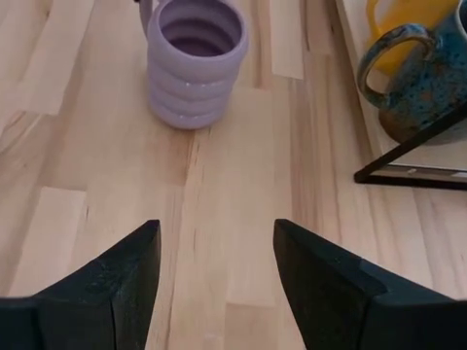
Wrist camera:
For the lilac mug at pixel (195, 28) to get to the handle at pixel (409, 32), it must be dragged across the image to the right.
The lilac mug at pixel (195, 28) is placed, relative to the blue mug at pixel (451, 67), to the left in this shot.
